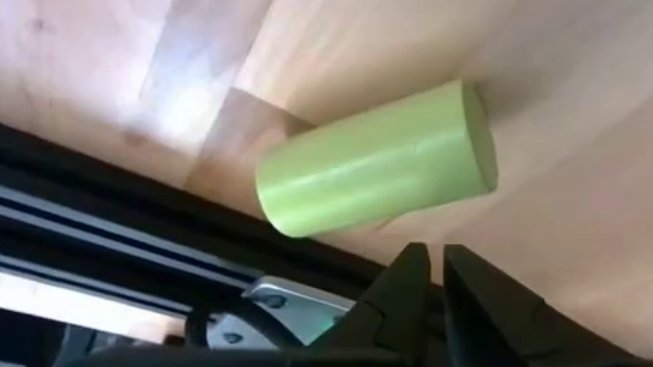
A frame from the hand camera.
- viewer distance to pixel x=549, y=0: 9.7 cm
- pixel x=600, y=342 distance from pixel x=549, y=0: 7.5 cm
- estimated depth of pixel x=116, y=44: 12.5 cm
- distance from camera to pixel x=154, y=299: 20.5 cm
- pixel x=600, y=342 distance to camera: 5.7 cm
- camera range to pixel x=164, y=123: 14.5 cm
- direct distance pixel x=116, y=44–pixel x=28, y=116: 4.9 cm
